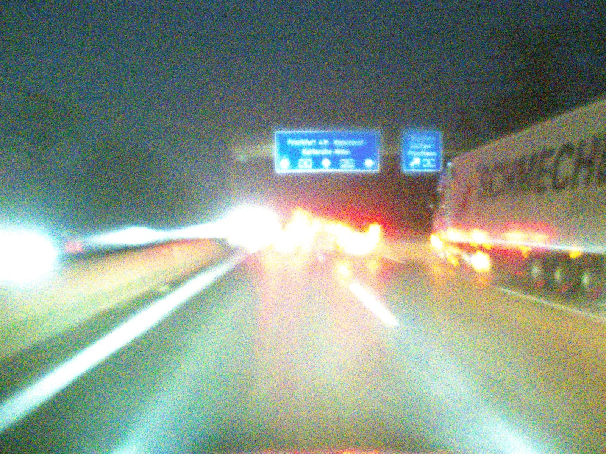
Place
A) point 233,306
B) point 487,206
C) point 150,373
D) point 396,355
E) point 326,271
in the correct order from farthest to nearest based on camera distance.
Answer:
point 326,271 → point 487,206 → point 233,306 → point 396,355 → point 150,373

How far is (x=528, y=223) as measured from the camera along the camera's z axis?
15.9m

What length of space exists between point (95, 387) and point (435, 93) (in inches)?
2014

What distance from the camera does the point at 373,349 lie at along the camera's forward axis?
25.4 feet

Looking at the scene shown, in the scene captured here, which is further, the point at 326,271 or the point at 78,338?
the point at 326,271

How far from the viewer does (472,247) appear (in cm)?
2058

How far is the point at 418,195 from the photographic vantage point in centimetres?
5439

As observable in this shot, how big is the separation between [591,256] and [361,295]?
15.9 feet

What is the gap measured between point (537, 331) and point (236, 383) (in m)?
4.97

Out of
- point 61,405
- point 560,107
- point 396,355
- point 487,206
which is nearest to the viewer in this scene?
point 61,405

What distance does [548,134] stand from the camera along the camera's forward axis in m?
14.8

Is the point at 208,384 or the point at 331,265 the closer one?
the point at 208,384

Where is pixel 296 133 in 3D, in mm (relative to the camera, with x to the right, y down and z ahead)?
(-553, -7839, 53797)

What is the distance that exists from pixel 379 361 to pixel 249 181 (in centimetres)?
4743

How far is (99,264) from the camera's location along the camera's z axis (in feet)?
36.2

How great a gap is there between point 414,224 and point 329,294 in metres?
42.6

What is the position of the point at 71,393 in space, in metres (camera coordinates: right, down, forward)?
(-2.09, 1.43, 5.53)

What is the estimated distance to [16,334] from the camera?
729 centimetres

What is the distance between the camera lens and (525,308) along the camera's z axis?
1175 centimetres

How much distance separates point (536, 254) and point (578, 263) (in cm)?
207

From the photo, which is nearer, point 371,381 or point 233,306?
point 371,381

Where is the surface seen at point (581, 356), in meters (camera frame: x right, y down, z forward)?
(3.34, 1.49, 7.34)

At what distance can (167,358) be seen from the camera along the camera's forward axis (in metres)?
6.96
